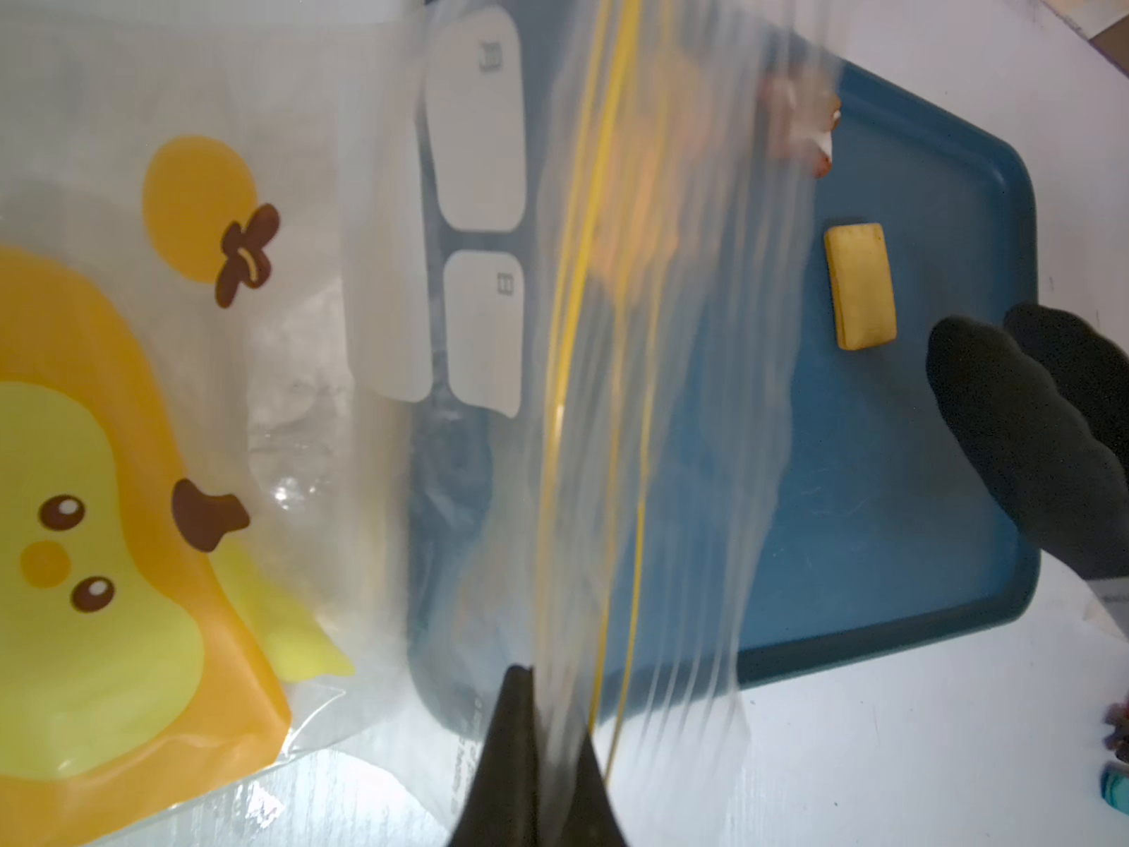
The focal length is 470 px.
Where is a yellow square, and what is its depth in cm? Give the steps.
Pixel: (859, 257)
Edges: (853, 225), (869, 346)
Span in pixels = √((869 - 853)² + (346 - 225)²) = 122 px
Real span ≈ 5.5 cm
Depth = focal length · real span / span in pixels = 470 · 5.5 / 122 = 21.2 cm
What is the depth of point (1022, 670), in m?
0.30
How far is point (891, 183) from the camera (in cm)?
25.1
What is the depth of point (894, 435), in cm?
24.7
